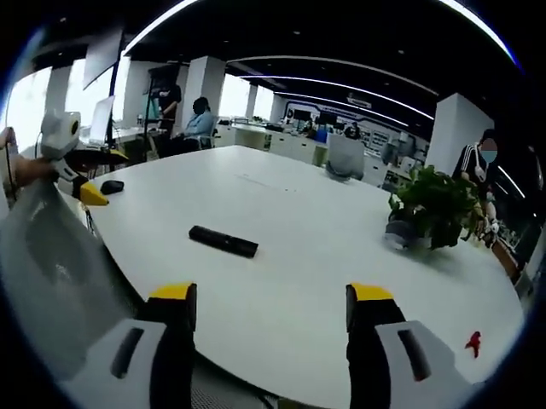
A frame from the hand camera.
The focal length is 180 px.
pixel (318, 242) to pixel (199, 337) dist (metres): 0.34
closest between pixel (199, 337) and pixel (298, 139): pixel (199, 337)
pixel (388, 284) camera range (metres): 0.31
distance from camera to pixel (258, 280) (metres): 0.30
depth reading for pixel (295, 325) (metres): 0.22
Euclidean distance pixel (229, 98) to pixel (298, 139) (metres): 3.42
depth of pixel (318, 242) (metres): 0.42
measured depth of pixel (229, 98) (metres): 4.68
